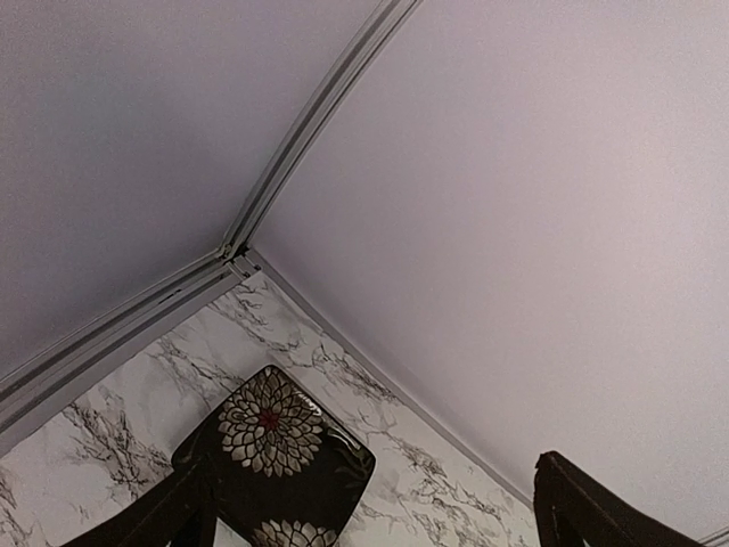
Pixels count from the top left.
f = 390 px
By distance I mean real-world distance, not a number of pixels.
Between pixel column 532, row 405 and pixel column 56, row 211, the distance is sixty-six centimetres.
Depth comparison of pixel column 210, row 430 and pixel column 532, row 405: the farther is pixel column 532, row 405.
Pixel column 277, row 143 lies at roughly forty-nine centimetres from the camera.
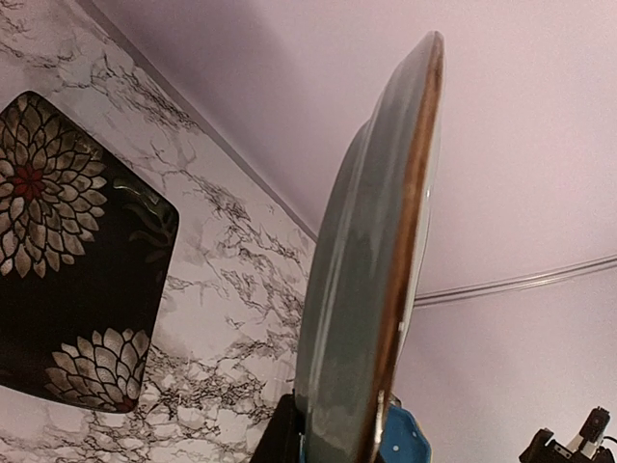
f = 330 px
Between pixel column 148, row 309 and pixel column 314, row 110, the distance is thirty-one centimetres.
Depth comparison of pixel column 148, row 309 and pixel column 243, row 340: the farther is pixel column 243, row 340.
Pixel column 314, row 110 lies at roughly forty centimetres from the camera.
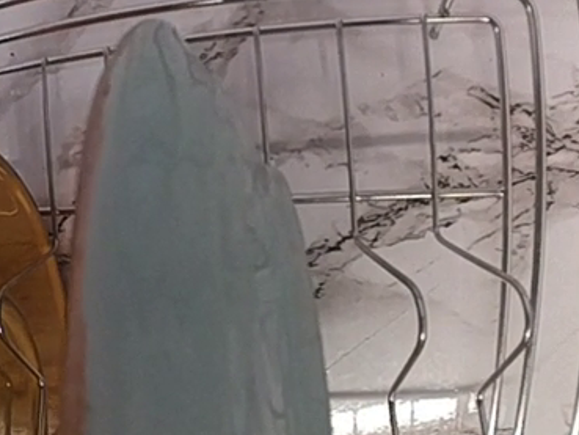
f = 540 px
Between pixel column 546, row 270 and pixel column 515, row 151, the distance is five centimetres.
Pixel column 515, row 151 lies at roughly twenty-one centimetres from the camera.
